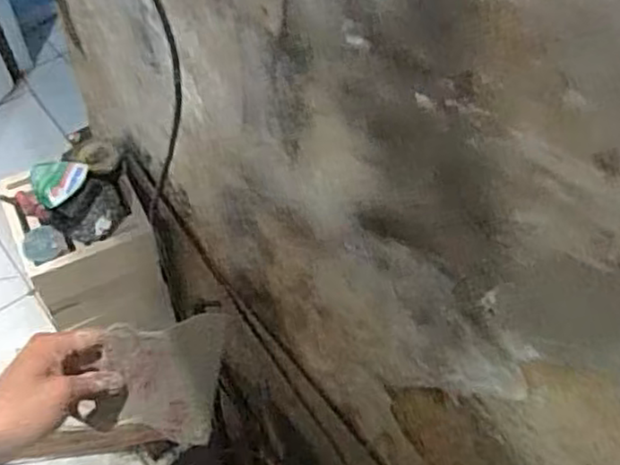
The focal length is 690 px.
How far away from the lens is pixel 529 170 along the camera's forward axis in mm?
428

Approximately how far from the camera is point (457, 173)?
1.613 ft

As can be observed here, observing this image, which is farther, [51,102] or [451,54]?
[51,102]

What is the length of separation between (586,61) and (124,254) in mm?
869

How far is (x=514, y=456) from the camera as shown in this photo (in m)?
0.67

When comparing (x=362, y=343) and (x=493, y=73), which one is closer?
(x=493, y=73)

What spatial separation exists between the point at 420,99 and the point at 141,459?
49.20 inches

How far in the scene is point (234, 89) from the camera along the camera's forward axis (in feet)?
2.28

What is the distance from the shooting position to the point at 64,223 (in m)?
1.08

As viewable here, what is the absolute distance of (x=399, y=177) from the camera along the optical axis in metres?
0.55

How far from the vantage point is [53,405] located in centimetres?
54.4

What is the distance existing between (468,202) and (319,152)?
0.570 ft

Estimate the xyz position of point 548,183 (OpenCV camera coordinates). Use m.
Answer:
(0.142, -0.029, 0.421)

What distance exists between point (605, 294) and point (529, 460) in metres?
0.28

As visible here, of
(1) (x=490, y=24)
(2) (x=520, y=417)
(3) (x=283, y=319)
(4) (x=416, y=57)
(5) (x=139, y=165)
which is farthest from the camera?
(5) (x=139, y=165)

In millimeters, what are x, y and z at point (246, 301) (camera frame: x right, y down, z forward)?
(-97, 106, 1064)

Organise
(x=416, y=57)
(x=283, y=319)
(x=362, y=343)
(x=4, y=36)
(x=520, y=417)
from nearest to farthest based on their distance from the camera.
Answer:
(x=416, y=57)
(x=520, y=417)
(x=362, y=343)
(x=283, y=319)
(x=4, y=36)

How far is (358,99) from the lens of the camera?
0.53 metres

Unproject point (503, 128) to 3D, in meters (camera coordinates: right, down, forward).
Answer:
(0.117, -0.063, 0.426)

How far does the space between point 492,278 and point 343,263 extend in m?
0.23

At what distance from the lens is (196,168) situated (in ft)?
2.97

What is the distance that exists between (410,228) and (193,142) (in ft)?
1.25

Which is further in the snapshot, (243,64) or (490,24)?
(243,64)
